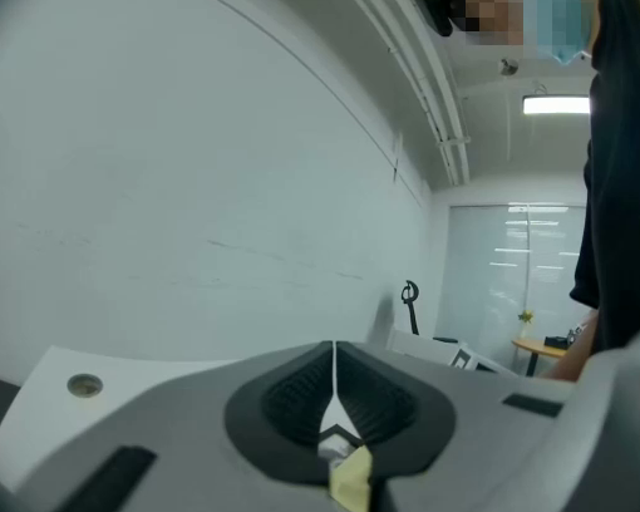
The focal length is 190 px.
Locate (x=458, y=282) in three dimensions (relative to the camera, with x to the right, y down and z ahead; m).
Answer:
(1.714, 0.350, 1.999)

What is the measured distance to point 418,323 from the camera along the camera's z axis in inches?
86.39

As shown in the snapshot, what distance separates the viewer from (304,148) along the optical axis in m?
0.87

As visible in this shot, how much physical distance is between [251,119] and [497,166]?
9.875 ft

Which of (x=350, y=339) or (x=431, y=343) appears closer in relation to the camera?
(x=431, y=343)

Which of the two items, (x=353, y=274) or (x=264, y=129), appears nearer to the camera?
(x=264, y=129)

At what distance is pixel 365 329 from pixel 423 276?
4.504 ft

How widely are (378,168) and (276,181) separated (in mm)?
930

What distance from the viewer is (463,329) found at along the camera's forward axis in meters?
1.84

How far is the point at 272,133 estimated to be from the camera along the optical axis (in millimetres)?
749

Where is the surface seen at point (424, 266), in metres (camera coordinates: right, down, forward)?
(1.376, 0.148, 2.278)

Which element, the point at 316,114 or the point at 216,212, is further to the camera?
the point at 316,114

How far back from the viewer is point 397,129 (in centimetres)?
161.5

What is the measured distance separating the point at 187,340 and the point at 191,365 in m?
0.27

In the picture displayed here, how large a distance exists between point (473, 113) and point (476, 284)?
7.661 feet

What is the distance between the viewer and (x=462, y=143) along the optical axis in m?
1.46

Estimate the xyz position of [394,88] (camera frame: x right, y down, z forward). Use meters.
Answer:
(0.793, -1.868, 1.578)

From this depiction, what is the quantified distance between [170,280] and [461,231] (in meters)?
2.82

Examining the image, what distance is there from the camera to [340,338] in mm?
1167

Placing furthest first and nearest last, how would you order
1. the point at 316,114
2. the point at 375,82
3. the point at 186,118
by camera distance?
the point at 375,82 > the point at 316,114 > the point at 186,118

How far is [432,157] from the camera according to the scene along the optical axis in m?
2.48

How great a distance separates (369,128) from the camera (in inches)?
49.51

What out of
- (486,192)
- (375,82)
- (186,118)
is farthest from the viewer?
(486,192)
